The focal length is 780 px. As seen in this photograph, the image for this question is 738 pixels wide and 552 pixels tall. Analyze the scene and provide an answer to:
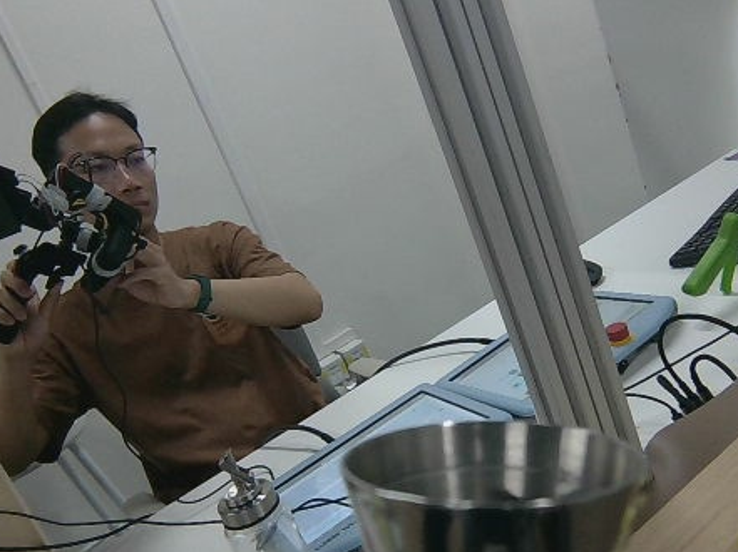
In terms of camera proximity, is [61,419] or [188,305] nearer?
[188,305]

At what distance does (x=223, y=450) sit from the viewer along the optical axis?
1.435 metres

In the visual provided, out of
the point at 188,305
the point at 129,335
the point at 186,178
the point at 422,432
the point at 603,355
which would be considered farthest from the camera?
the point at 186,178

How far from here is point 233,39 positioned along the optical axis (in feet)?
8.025

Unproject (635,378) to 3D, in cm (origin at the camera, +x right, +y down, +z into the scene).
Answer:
(32.7, 12.6, 93.0)

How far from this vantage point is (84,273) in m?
1.060

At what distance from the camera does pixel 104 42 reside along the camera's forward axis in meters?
2.259

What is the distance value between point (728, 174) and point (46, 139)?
130.6 centimetres

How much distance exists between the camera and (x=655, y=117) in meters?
2.455

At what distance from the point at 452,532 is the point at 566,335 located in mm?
368

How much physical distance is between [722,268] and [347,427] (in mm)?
562

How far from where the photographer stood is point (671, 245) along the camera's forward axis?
1.318 m

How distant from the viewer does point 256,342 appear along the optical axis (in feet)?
4.920

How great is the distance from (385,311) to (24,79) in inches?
51.26

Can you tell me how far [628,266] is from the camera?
51.14 inches

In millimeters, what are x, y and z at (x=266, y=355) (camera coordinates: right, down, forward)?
(-194, 153, 1503)

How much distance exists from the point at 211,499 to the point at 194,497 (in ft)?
0.140

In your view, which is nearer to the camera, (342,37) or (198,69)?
(198,69)

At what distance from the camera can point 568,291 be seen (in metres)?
0.517

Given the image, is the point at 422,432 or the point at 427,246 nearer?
the point at 422,432

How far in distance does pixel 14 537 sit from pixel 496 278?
73.0 cm

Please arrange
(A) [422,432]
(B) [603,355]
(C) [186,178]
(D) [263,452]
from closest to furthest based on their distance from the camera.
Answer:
(A) [422,432] → (B) [603,355] → (D) [263,452] → (C) [186,178]

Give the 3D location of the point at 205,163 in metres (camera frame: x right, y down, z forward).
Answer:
(-0.488, -0.336, 2.406)
